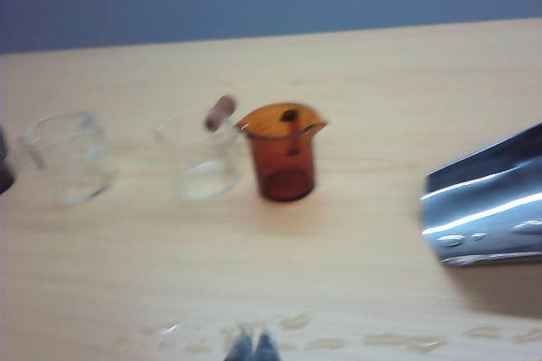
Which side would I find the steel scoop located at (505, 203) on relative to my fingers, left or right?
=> Right.
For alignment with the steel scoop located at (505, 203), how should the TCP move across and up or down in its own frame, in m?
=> Right 0.143 m and down 0.074 m.
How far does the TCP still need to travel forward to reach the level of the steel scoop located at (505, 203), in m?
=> 0.165 m.
